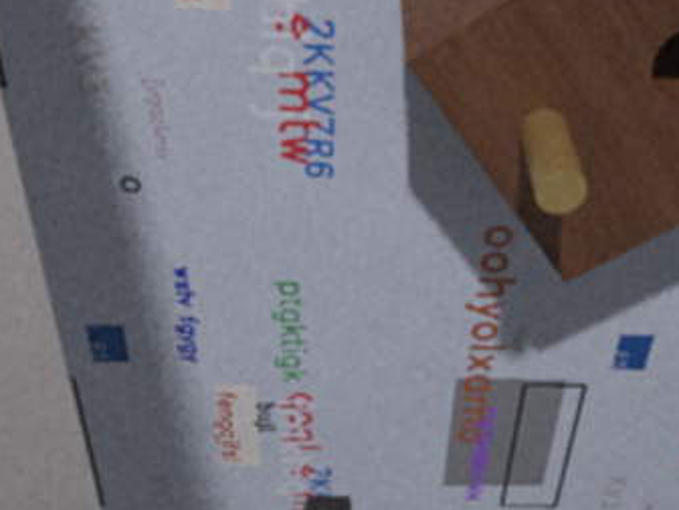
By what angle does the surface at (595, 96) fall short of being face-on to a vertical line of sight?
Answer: 0°
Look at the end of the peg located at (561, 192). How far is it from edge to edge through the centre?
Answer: 1.4 cm
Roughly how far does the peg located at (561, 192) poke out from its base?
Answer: 3.4 cm
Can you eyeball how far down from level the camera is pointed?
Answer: 53°
